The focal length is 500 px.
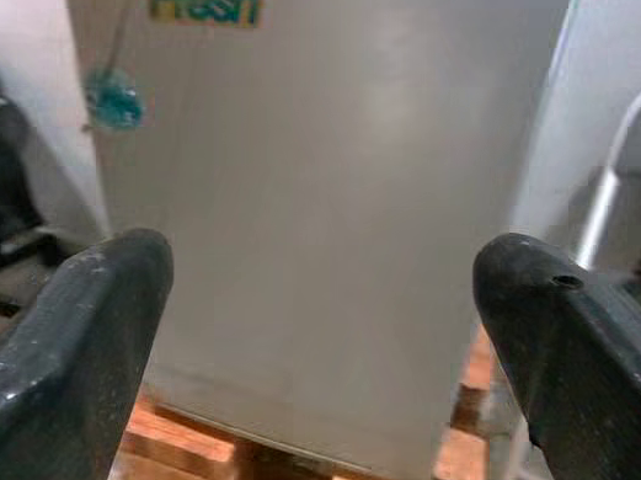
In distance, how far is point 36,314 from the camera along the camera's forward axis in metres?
0.06

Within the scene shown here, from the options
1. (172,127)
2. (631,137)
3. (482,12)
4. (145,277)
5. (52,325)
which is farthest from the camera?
(631,137)

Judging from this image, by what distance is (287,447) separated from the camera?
705 millimetres

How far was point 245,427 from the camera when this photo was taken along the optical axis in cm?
71.0

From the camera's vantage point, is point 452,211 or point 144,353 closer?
point 144,353

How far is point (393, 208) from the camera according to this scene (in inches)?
17.78

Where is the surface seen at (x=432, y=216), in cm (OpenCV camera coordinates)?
(9.8, -2.1, 44.5)

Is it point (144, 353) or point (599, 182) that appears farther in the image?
point (599, 182)

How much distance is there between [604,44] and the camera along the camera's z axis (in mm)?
743

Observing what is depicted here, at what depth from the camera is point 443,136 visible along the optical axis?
1.326ft

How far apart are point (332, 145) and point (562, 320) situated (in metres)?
0.37

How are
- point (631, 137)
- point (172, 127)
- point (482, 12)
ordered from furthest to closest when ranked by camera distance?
1. point (631, 137)
2. point (172, 127)
3. point (482, 12)

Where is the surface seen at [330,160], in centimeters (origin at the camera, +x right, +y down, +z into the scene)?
(0.8, -7.0, 44.1)

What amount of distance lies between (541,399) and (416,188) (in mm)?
362

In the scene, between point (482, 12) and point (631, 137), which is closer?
point (482, 12)

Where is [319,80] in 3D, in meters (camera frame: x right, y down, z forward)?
(-0.001, -0.129, 0.403)

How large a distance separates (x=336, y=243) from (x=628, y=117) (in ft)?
1.85

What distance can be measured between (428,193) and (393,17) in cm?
14.7

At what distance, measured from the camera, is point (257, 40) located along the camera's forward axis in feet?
1.30

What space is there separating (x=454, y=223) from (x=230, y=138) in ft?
0.71

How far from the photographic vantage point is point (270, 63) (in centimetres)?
40.6

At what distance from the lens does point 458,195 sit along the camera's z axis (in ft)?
1.41

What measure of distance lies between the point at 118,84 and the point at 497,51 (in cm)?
33.3
